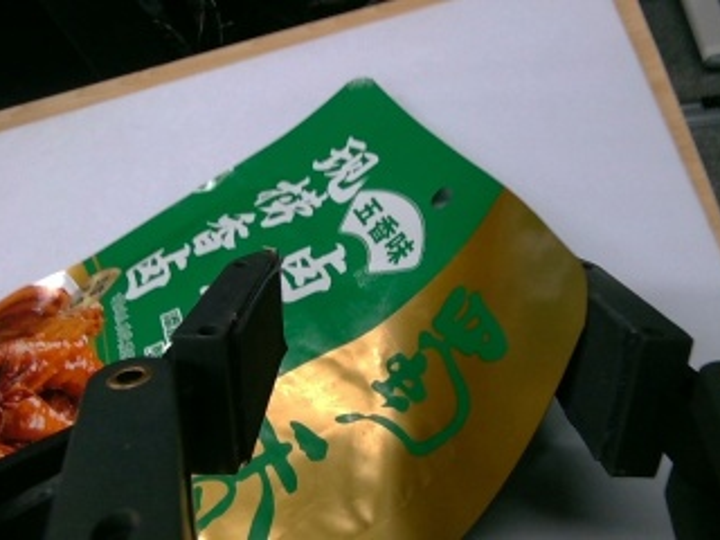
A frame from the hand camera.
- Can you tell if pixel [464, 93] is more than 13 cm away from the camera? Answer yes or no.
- Yes.
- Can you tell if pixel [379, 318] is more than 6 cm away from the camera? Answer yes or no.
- Yes.
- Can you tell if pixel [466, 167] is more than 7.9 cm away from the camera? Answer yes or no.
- Yes.
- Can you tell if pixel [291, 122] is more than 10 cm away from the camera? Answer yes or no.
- Yes.
